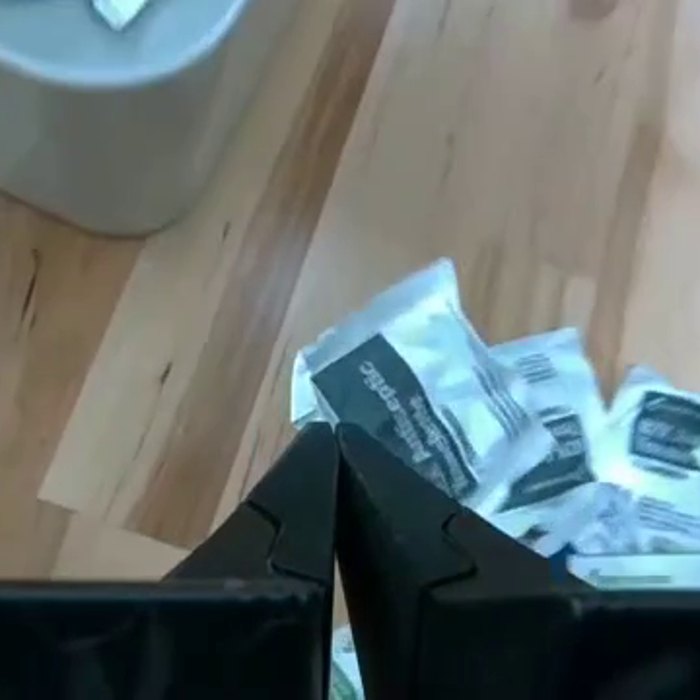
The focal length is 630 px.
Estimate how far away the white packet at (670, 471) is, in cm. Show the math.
Actual size ≈ 5.2 cm
Opposite edges: (643, 367), (692, 551)
Apparent size = √((692 - 643)² + (551 - 367)²) = 190 px
Depth = focal length · actual size / apparent size = 630 · 5.2 / 190 = 17.2 cm
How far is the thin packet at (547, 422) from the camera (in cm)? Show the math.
Actual size ≈ 5.9 cm
Opposite edges: (547, 333), (547, 539)
Apparent size = 539 - 333 = 206 px
Depth = focal length · actual size / apparent size = 630 · 5.9 / 206 = 18.0 cm
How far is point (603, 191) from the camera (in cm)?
19.9
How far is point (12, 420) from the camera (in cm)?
16.0
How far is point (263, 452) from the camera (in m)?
0.166
